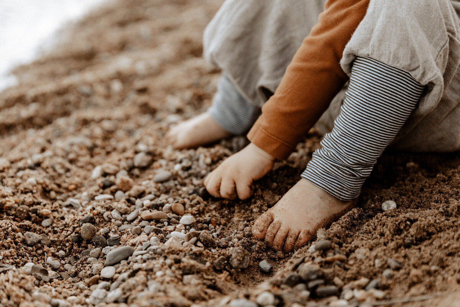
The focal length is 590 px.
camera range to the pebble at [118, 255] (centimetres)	55.8
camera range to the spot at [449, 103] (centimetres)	59.9
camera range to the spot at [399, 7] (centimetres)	53.9
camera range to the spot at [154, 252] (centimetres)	54.7
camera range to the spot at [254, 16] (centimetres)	67.1
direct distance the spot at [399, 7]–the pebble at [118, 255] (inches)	13.7
